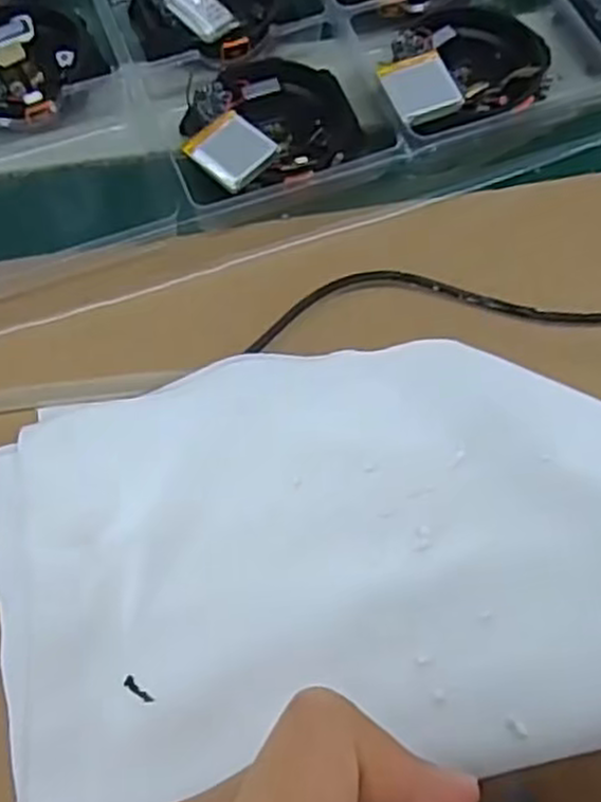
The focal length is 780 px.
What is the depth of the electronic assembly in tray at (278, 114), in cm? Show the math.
Endpoints: (183, 172), (360, 125)
Real size ~ 5.9 cm
Apparent size = sqrt((360 - 183)**2 + (172 - 125)**2) = 183 px
Depth = focal length * real size / apparent size = 780 * 5.9 / 183 = 25.1 cm
